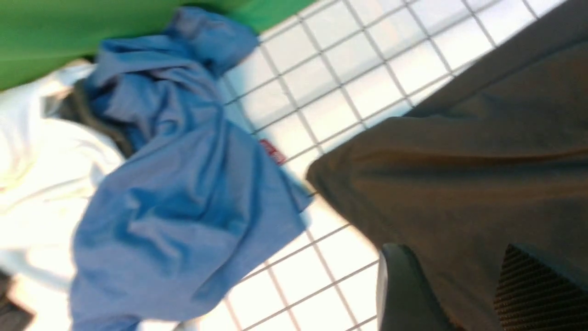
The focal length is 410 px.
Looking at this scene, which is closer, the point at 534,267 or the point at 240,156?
the point at 534,267

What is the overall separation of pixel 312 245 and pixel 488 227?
5.77 inches

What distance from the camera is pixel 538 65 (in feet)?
1.172

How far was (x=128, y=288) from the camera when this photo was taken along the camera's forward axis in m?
0.329

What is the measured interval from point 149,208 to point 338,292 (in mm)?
177

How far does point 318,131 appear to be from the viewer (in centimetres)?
39.4

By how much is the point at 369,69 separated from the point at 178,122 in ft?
0.607

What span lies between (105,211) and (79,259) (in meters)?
0.042

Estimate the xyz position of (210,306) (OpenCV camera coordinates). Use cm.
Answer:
(-7.2, 11.6, 35.4)

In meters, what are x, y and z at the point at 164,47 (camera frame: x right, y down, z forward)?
(-0.117, -0.110, 0.373)

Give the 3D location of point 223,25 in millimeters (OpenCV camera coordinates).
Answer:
(-67, -137, 392)

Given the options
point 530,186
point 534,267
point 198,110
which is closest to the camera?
point 534,267

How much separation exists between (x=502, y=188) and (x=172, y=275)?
0.883 feet

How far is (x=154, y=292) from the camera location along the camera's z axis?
0.330 meters

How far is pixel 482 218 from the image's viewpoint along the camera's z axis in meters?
0.326

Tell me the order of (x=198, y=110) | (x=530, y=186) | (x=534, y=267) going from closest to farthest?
(x=534, y=267), (x=530, y=186), (x=198, y=110)

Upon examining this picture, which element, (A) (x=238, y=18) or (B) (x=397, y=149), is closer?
(B) (x=397, y=149)

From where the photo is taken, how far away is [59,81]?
357 mm

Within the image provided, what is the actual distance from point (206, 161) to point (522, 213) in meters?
0.259

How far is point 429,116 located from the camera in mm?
369

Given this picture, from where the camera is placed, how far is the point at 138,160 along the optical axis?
13.72 inches

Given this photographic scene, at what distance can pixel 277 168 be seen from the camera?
14.99 inches

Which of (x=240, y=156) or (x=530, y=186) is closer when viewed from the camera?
(x=530, y=186)
